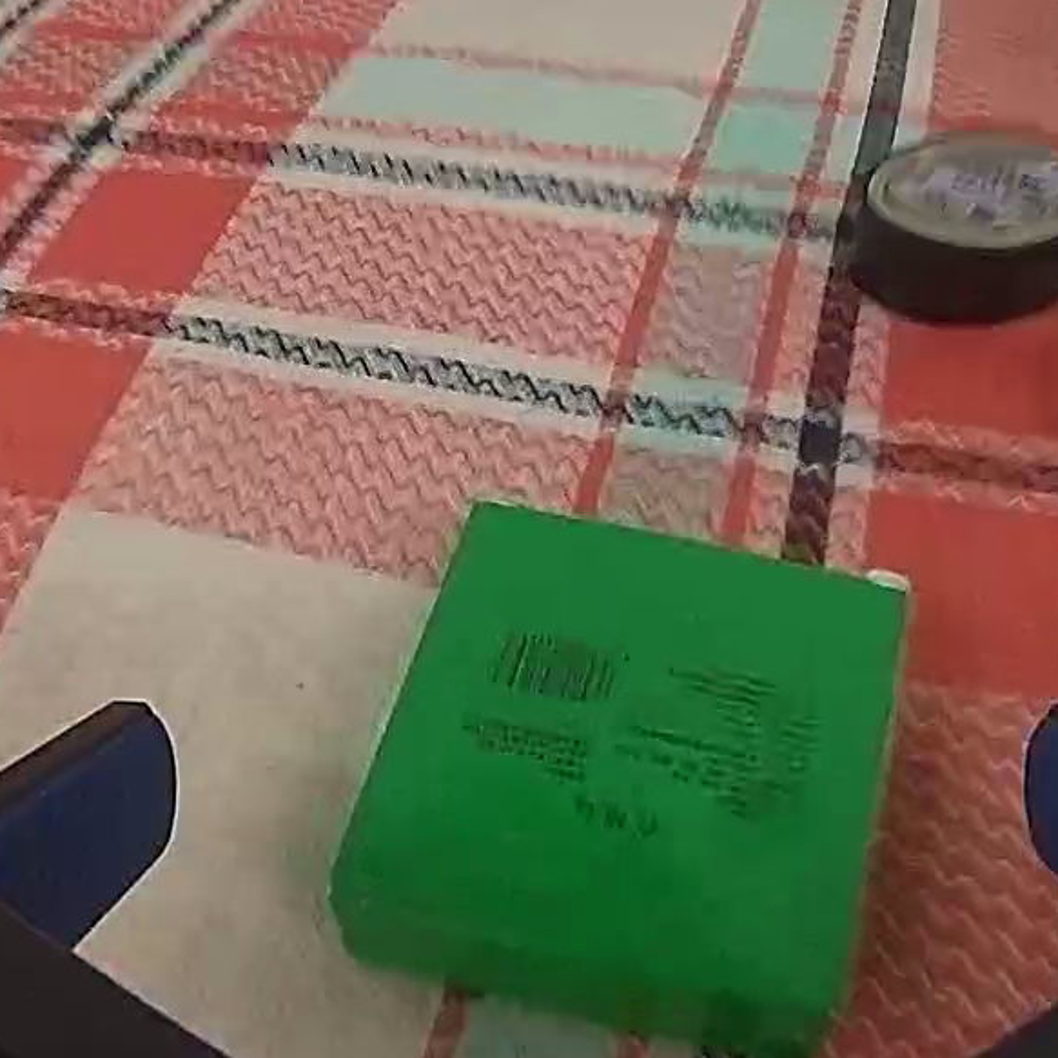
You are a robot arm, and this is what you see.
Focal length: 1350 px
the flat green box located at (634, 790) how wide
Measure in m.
0.06 meters

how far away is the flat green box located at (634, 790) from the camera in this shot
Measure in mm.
153 millimeters

